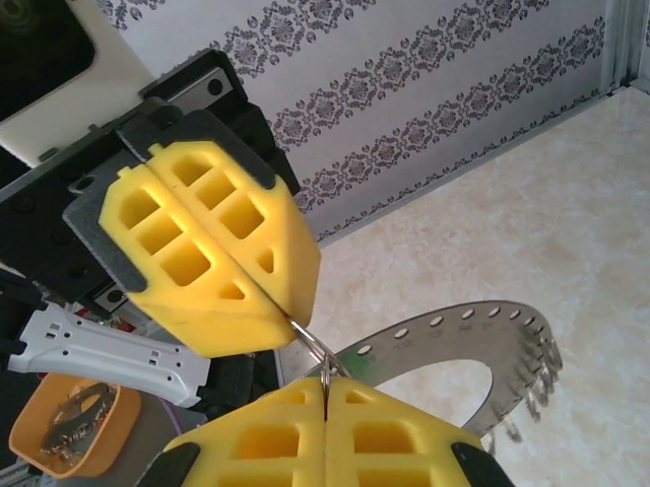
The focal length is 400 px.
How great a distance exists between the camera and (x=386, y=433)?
72mm

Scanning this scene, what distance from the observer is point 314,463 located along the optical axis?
0.193ft

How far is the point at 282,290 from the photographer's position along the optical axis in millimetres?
97

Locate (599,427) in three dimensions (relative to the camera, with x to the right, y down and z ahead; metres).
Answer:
(0.285, 0.187, 0.410)

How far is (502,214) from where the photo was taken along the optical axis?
0.615 m

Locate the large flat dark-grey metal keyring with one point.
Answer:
(457,335)

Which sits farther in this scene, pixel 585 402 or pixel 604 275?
pixel 604 275

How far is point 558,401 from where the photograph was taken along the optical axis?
43.9 centimetres

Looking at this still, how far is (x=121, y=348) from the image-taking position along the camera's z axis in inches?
17.35

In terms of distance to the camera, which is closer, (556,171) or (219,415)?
(219,415)

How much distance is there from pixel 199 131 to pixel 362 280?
0.557 meters

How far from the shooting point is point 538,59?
65.8 cm

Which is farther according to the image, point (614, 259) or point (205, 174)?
point (614, 259)

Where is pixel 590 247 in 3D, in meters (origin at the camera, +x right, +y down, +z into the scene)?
(0.351, -0.001, 0.524)

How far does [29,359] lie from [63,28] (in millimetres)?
392

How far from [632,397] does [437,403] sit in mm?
203

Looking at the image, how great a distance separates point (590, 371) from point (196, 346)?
1.579 feet

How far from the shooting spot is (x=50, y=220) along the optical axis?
4.96 inches
